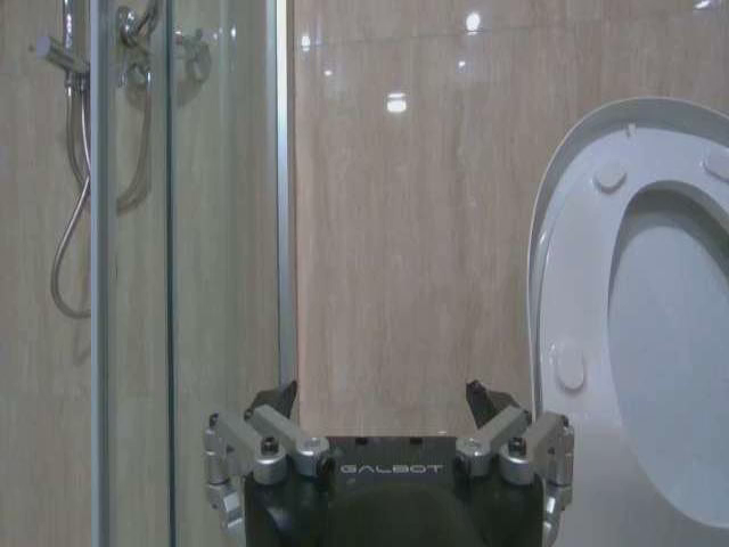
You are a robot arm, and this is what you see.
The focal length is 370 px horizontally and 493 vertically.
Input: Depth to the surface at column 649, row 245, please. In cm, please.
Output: About 49.7 centimetres.
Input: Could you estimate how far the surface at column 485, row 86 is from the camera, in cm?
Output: About 79.1 centimetres.
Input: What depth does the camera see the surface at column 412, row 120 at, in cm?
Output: About 80.7 centimetres.
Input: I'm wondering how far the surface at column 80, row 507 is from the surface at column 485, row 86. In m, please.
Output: About 1.161 metres.
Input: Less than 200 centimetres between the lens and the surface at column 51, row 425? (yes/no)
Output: Yes.
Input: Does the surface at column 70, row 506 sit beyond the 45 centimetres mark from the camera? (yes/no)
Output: Yes.
